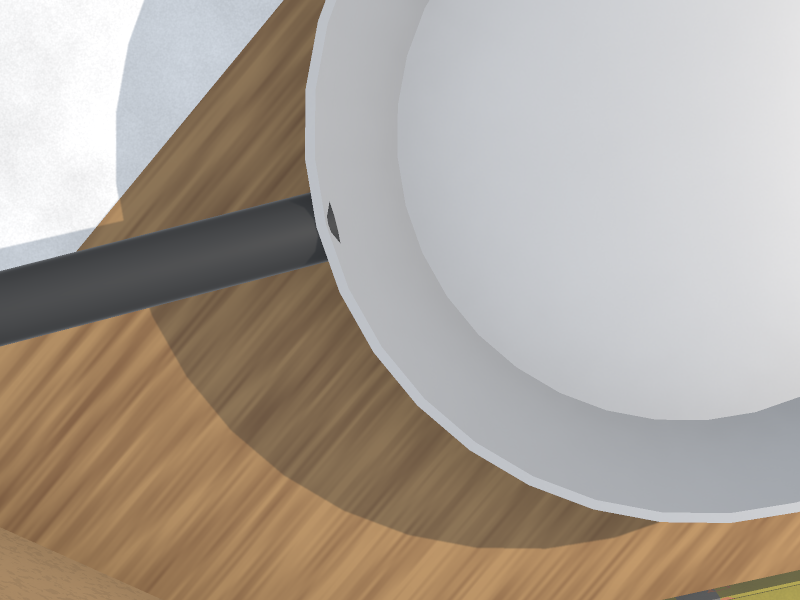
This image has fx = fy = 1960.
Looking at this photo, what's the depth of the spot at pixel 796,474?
60.3 cm
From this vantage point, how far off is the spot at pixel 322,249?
59.5 cm
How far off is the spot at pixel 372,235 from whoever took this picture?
61.2 cm
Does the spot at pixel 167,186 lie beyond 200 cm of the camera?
nope
